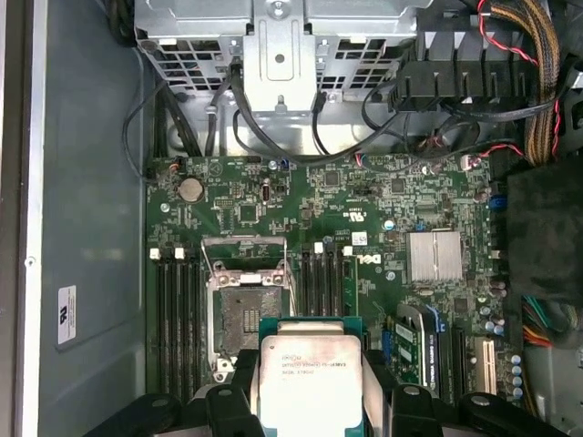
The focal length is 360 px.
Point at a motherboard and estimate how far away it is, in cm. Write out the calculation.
Position in the image: (256, 237)
Opposite edges: (146, 279), (498, 279)
Size in the image = 498 - 146 = 352 px
Actual size ≈ 30.6 cm
Distance = focal length * actual size / size in the image = 360 * 30.6 / 352 = 31.3 cm
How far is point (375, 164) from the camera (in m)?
0.32
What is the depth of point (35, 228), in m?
0.16
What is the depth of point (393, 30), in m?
0.25
